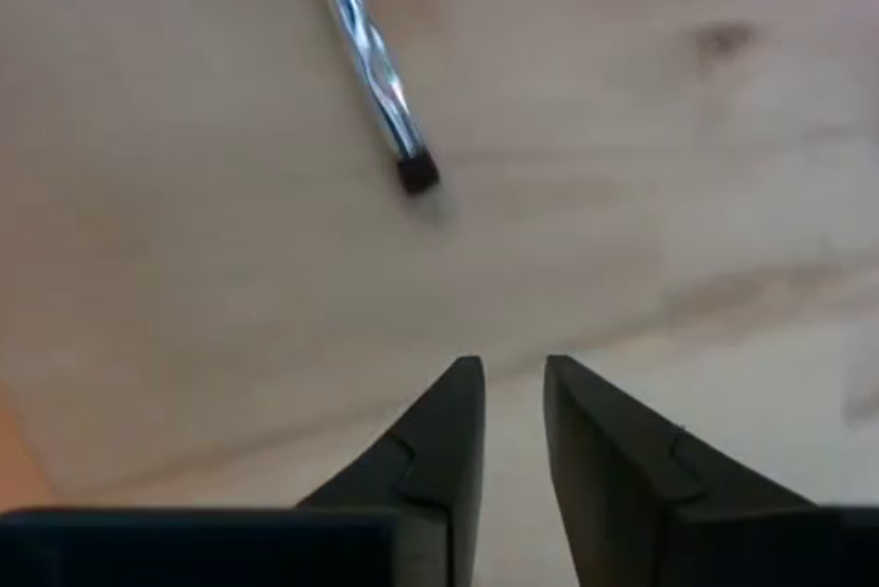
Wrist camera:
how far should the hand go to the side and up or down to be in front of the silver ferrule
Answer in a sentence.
The lateral and vertical move bringing the gripper in line with the silver ferrule is 3.0 centimetres left and 5.9 centimetres up.
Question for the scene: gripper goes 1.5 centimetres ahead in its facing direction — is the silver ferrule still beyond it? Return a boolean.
true
